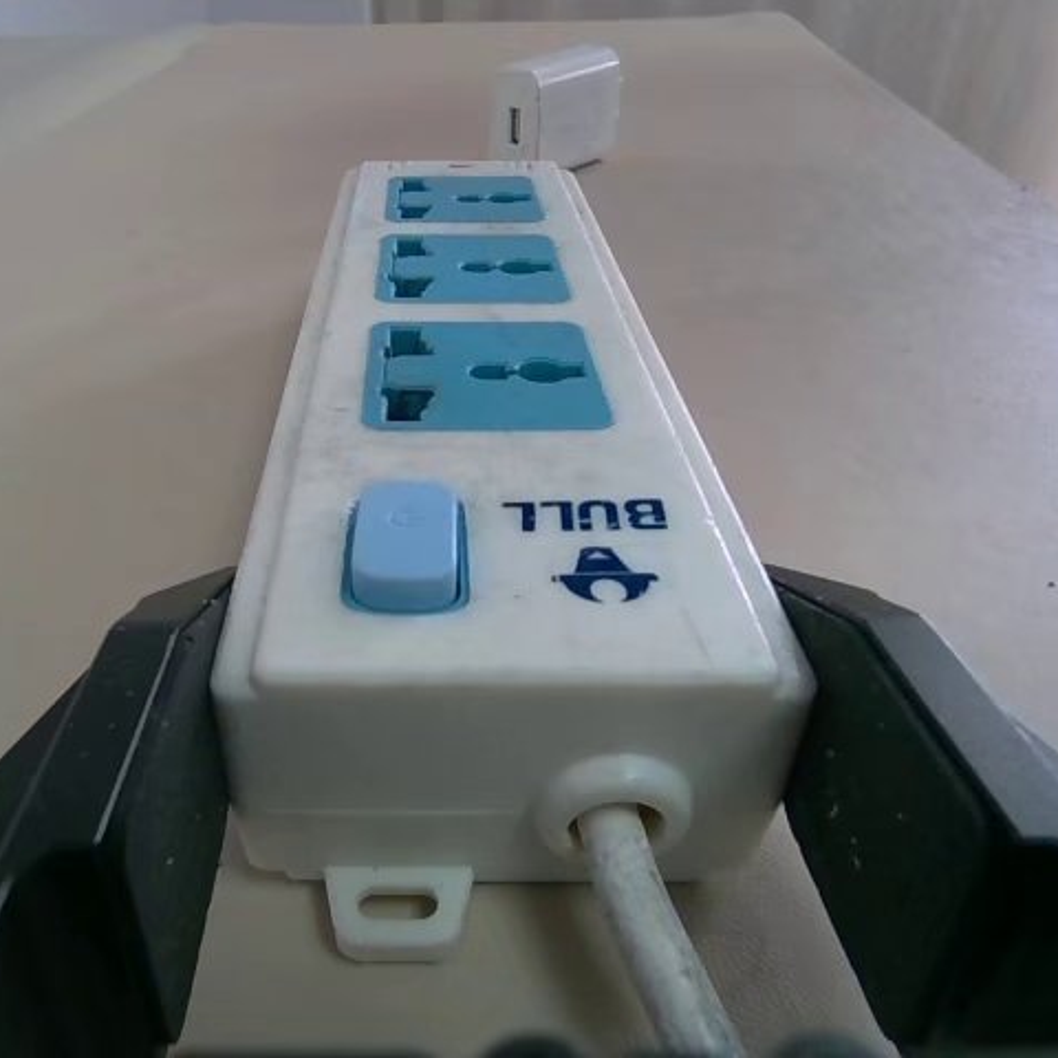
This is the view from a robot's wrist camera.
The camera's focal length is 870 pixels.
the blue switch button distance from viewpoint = 3.4 inches
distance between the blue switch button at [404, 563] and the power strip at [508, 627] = 0.5 inches
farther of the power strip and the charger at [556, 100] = The charger
